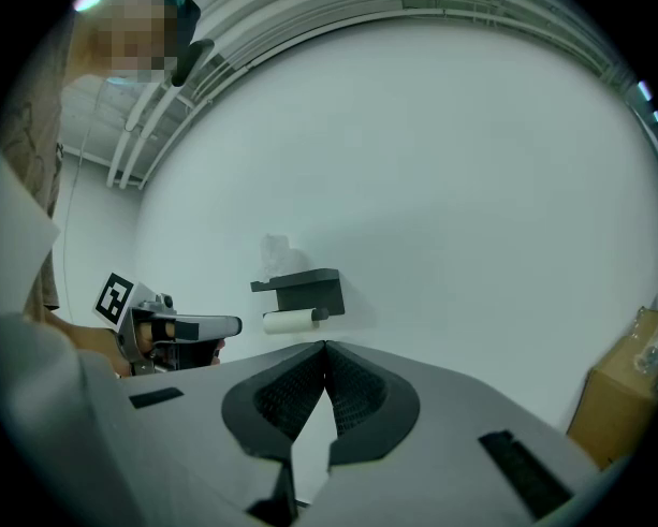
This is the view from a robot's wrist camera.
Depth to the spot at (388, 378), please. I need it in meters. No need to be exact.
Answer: The depth is 0.06 m.
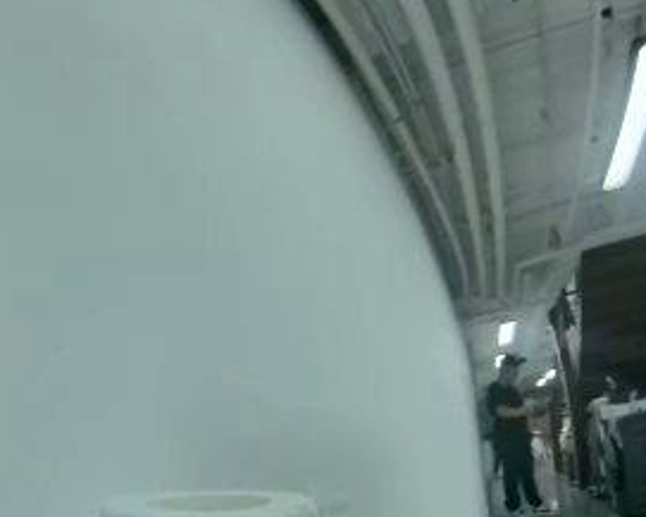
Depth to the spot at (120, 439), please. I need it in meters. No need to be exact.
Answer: The depth is 0.10 m.
